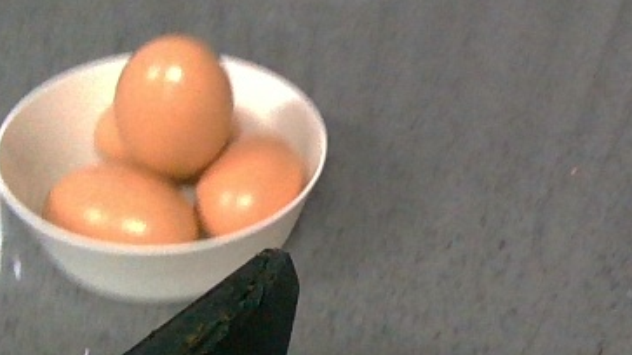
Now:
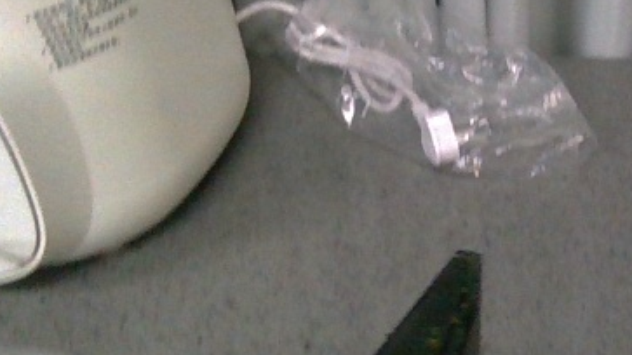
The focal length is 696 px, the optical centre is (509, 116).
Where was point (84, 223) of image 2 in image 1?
out of view
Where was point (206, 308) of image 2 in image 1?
[31, 7]
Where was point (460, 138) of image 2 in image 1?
out of view
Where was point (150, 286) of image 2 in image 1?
out of view
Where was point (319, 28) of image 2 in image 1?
out of view
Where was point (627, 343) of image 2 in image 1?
[385, 86]
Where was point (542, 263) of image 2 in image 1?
[334, 31]
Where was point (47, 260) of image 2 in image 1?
out of view
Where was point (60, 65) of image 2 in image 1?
out of view
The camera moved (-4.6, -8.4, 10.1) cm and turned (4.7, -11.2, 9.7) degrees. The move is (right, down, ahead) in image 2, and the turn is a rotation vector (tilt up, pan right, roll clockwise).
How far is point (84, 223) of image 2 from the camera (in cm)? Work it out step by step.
Match in image 1: out of view, so can't triangulate
Depth by eye ≈ 32.8 cm
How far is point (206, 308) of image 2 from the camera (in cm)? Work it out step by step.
Match in image 1: (31, 7)
Lens distortion: too large to triangulate
Depth by eye ≈ 34.3 cm
